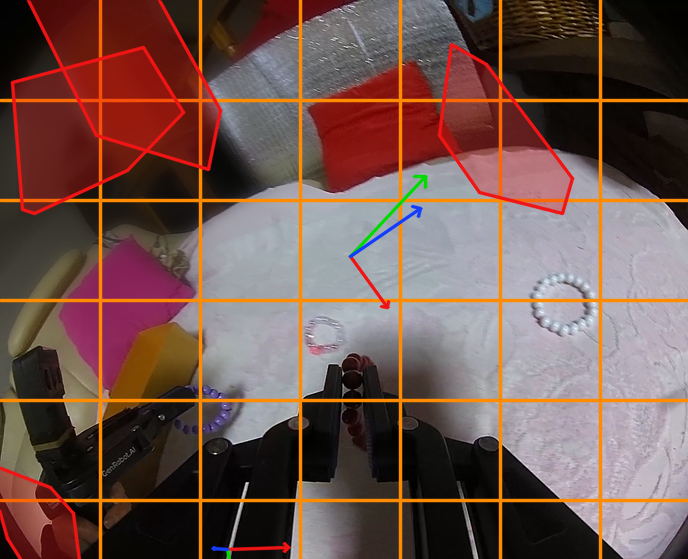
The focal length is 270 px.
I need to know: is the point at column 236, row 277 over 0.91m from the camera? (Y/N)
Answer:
N
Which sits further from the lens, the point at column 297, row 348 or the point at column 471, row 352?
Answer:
point at column 297, row 348
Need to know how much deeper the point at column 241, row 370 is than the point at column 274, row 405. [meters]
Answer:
0.059
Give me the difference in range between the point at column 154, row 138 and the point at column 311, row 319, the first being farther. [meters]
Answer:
0.371
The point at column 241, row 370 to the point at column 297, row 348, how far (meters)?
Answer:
0.085
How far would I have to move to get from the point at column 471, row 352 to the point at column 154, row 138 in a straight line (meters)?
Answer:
1.180
